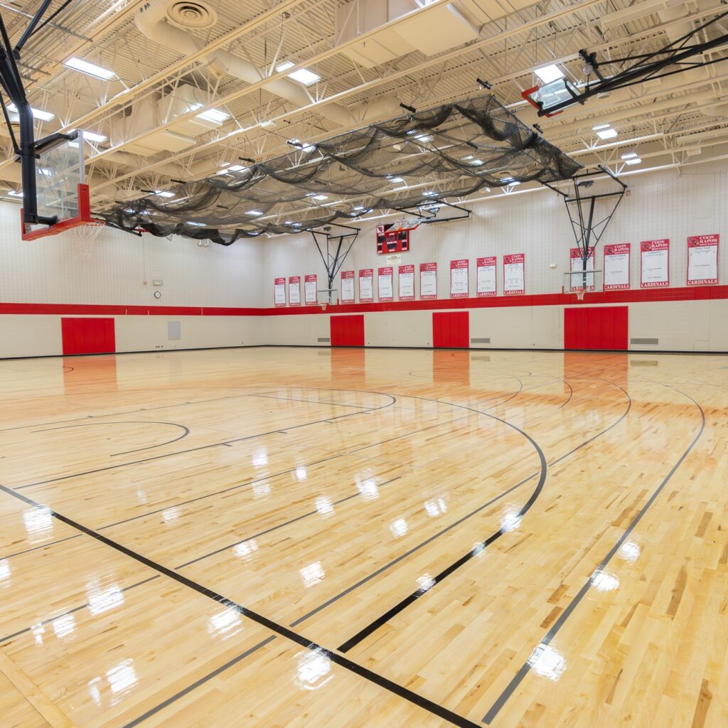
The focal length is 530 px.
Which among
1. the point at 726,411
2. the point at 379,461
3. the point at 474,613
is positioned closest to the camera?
the point at 474,613

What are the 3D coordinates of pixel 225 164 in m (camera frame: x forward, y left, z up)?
(15.95, 4.20, 6.03)

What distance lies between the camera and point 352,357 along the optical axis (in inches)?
706

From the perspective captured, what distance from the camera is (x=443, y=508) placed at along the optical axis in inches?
129

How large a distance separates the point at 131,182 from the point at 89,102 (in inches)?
193

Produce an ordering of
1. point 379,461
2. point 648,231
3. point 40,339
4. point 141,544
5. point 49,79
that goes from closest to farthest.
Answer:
point 141,544
point 379,461
point 49,79
point 648,231
point 40,339

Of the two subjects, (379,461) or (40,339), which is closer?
(379,461)

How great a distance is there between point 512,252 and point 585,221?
2763mm

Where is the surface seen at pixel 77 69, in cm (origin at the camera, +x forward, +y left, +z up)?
(1026, 558, 573)

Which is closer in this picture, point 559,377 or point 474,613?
point 474,613

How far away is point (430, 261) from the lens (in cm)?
2222

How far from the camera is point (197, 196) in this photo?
12.9 m

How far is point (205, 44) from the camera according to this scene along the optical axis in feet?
31.4

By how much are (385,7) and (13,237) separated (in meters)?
17.8

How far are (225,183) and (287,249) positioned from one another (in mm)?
15561

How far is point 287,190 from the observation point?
1257cm

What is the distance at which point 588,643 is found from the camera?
190 cm

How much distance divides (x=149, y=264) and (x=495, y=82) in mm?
17801

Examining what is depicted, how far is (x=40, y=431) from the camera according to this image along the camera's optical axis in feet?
19.3

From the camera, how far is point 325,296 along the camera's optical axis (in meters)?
25.5

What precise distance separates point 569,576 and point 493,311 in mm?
18917

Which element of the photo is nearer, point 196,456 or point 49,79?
point 196,456

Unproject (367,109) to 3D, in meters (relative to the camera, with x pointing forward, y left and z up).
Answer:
(12.84, -0.10, 6.19)
